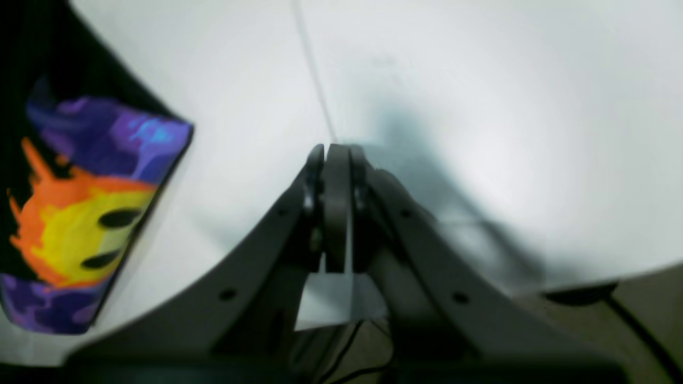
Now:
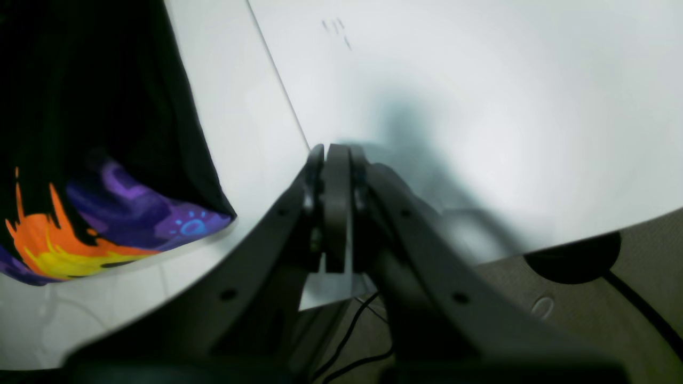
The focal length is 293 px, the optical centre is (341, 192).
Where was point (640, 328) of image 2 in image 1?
[637, 351]
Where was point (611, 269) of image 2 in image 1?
[612, 292]
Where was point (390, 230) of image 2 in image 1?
on the gripper
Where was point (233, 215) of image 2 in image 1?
hidden
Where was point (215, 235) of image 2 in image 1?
hidden
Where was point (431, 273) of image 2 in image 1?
on the gripper
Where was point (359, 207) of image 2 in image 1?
on the gripper
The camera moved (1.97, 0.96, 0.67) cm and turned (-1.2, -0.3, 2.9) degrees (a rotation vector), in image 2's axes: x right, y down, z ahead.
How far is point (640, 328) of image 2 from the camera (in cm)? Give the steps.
Match in image 1: (637, 351)
Lens distortion: too large to triangulate
Depth by eye ≈ 77.4 cm
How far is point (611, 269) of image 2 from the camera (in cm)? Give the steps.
Match in image 1: (612, 292)
Lens distortion: small
Corrected for the turn = (612, 292) rotated by (1.2, 0.3, -2.9) degrees = (618, 272)
Shift in x = 618 - 611 = 7 px, too small to triangulate
Depth by eye ≈ 77.0 cm
